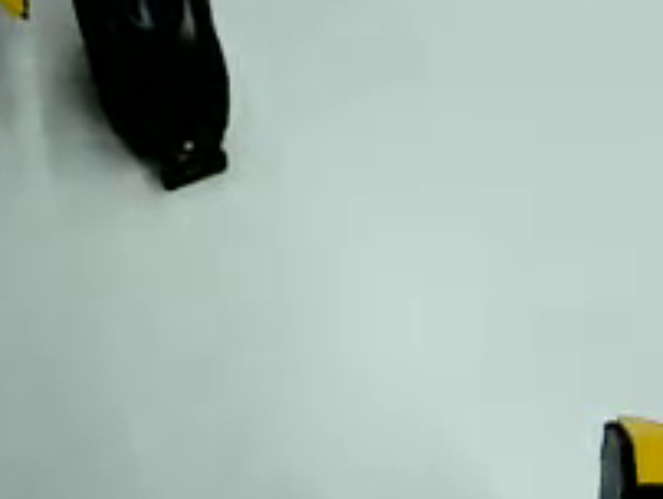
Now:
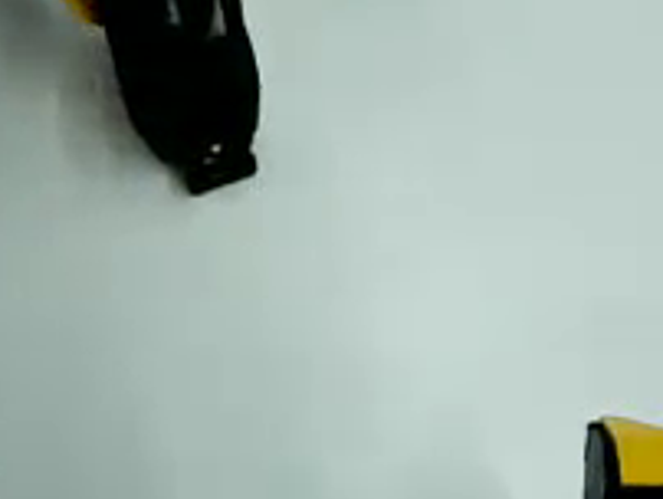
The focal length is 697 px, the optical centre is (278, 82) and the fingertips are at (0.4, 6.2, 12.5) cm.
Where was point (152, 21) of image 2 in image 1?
[124, 24]
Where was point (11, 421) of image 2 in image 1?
out of view
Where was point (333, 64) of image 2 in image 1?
[305, 63]
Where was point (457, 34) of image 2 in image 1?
[425, 33]
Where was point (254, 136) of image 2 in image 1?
[225, 133]
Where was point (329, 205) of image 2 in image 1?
[300, 204]
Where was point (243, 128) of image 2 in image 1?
[214, 126]
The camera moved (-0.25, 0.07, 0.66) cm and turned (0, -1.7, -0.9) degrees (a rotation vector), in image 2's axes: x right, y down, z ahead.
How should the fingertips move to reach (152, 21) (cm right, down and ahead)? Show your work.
Same point in image 1: (124, 24)
Lens distortion: small
Without the rotation = (124, 24) rotated by (0, 1.7, 0.9) degrees = (146, 22)
Disparity in x = 146 - 152 = -6 px, too small to triangulate
Depth by eye ≈ 21.5 cm
Right of the camera = (x - centre x) * depth / focal length = (152 - 278) * 21.5 / 697 = -3.9 cm
Down from the camera = (y - centre y) * depth / focal length = (21 - 82) * 21.5 / 697 = -1.9 cm
Offset = (right, down, depth) - fingertips = (-3.9, -1.9, 21.5) - (0.4, 6.2, 12.5) = (-4.3, -8.1, 9.0) cm
Is that point where the fingertips would close? no
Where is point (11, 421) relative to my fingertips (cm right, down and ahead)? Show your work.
Same point in image 1: out of view, so can't triangulate
Depth by eye ≈ 16.3 cm
Right of the camera ≈ -7.2 cm
Down from the camera ≈ 9.2 cm
Offset = (right, down, depth) - fingertips = (-7.2, 9.2, 16.3) - (0.4, 6.2, 12.5) = (-7.6, 3.0, 3.8) cm
Is that point where the fingertips would close? no
